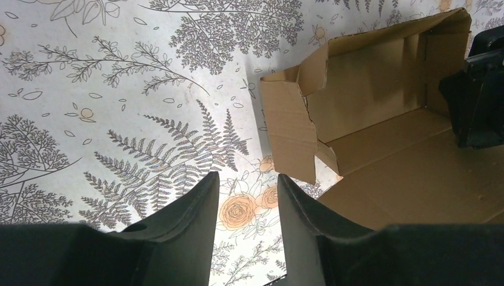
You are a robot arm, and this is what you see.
Which side of the box at (x=380, y=113) do I nudge, right or left, so it ends up farther from the middle of the image?
Answer: Left
Say someone nudges the box at (x=380, y=113) straight toward the middle of the picture. Would it slide left or right?
Answer: Left
